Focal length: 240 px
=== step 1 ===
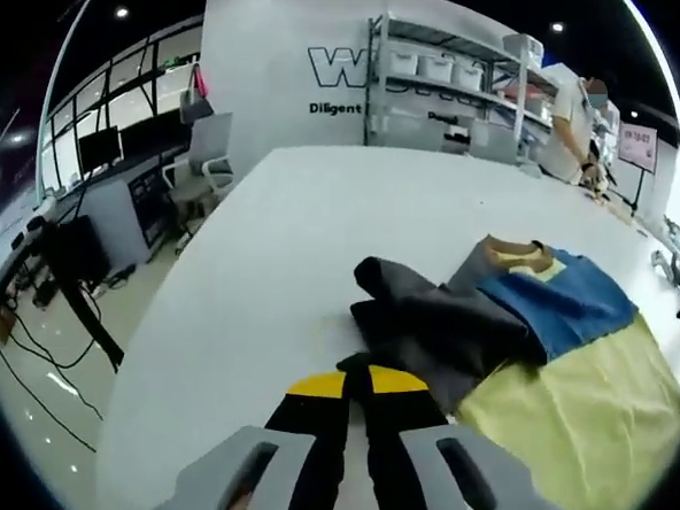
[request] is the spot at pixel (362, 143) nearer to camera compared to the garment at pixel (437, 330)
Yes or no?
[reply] no
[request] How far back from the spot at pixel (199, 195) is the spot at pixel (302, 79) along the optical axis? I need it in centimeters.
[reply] 56.1cm
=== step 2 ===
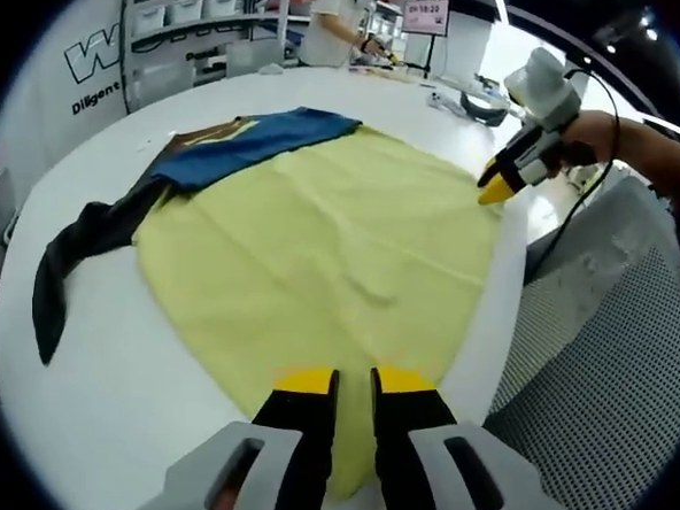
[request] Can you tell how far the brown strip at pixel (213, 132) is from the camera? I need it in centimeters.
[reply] 29.9cm
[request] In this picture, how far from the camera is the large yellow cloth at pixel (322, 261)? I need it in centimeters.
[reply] 16.7cm
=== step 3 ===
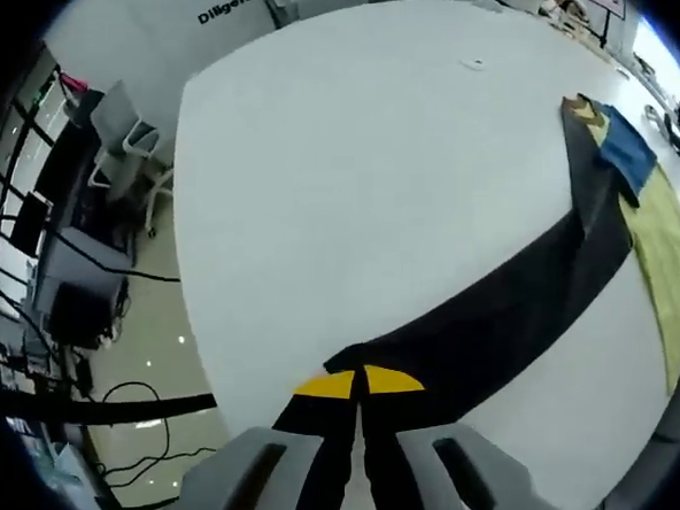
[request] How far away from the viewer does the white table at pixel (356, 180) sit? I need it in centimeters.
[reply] 19.9cm
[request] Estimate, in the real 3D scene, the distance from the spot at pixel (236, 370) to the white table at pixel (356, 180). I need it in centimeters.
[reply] 18.4cm
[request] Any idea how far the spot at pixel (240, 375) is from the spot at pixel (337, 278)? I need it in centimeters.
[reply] 10.9cm
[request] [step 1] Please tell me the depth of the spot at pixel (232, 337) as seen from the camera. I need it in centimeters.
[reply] 16.4cm
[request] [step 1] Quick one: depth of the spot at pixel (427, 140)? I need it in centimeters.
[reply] 169.6cm
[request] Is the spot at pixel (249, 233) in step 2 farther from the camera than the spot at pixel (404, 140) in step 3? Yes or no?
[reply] no
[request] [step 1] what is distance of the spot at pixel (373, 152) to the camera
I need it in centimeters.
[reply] 78.0cm
